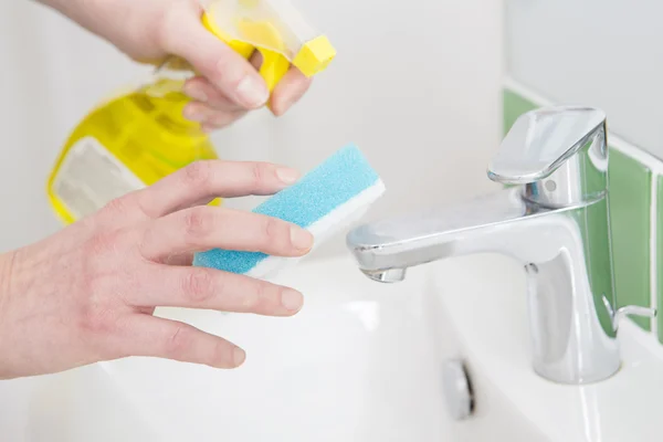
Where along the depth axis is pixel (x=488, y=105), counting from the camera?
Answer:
About 100.2 centimetres.
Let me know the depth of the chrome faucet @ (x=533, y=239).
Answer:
About 71.7 centimetres.
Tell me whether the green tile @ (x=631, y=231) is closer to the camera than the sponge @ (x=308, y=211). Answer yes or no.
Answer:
No.
